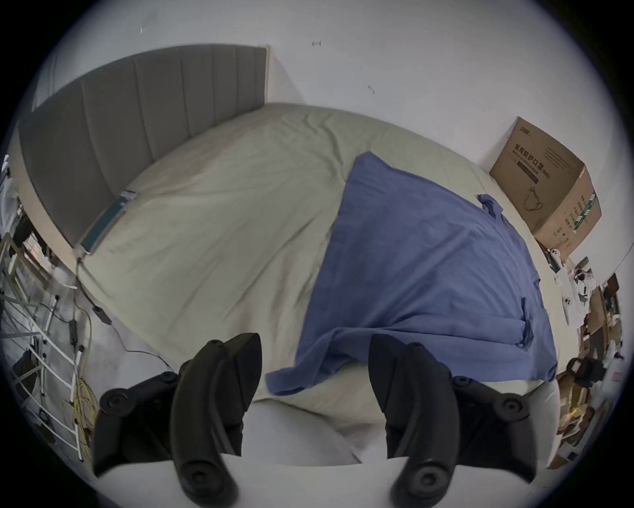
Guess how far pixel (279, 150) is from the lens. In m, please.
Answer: About 0.396 m.
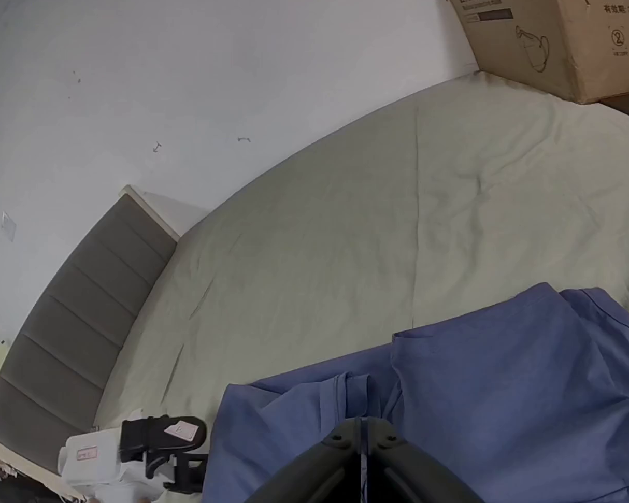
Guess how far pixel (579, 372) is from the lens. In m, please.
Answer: About 0.140 m.
